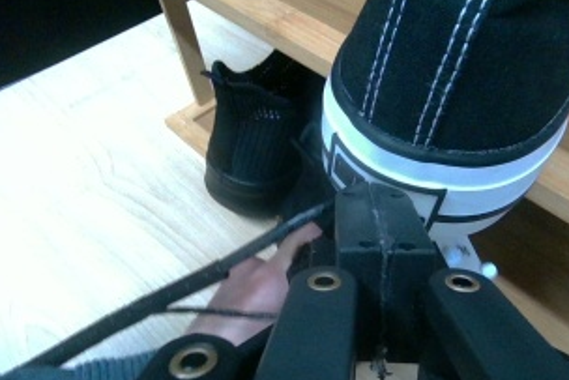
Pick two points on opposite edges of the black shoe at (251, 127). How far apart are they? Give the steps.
True size ~ 12.4 cm
Opposite edges: (229, 209), (270, 57)
Apparent size = sqrt((270 - 229)**2 + (209 - 57)**2) = 157 px
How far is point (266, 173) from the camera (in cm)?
30.6
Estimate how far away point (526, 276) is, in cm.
31.7
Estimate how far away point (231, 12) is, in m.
0.199
